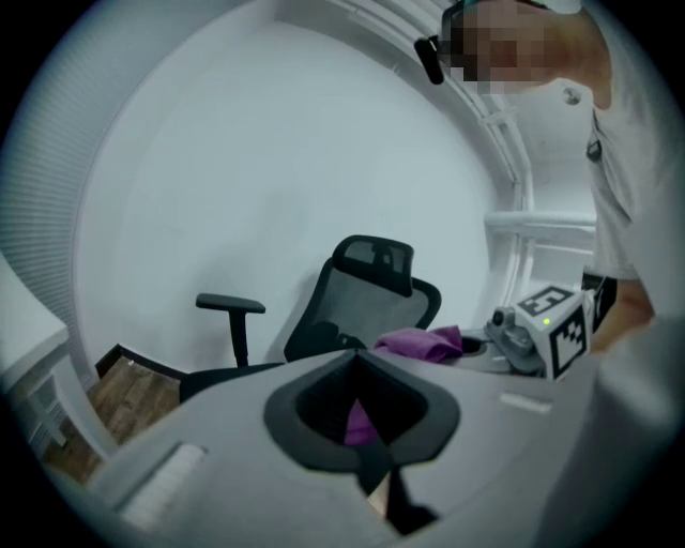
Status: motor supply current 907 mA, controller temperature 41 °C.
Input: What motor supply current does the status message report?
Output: 907 mA
Input: Estimate the camera's range to the spot at pixel x=442, y=378. (in centimeters)
Output: 6.2
Input: depth from camera for the spot at pixel x=213, y=377
(in centimeters)
Output: 41.1
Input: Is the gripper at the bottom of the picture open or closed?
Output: The gripper's jaws look closed, with their tips together.
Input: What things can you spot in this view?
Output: Office chair, purple cloth, person, gripper, white table
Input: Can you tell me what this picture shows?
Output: A fisheye view of a white-walled room shows a black mesh office chair, a purple cloth, and a person at the right holding a device with black-and-white square markers.
Input: Less than 120cm between the lens and the backrest at x=369, y=283? (yes/no)
Output: Yes
Input: I want to know how far the point at x=417, y=341 is from the camera. (in centimeters)
Output: 14.8
